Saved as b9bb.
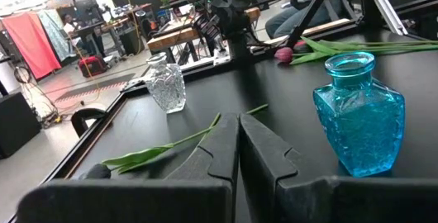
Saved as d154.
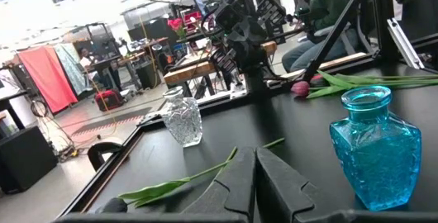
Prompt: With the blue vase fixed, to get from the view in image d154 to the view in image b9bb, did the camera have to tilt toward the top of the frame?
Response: No

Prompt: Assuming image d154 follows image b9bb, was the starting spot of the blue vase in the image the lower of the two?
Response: No

